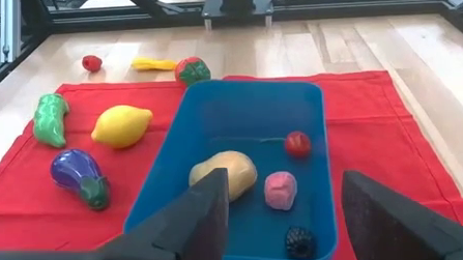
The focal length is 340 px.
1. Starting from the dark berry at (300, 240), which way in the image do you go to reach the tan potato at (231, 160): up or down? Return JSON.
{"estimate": "up"}
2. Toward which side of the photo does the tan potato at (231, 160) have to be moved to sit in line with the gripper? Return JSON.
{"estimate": "right"}
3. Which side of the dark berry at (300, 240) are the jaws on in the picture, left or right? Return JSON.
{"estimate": "left"}
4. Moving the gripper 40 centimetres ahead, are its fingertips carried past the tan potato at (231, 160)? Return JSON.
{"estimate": true}
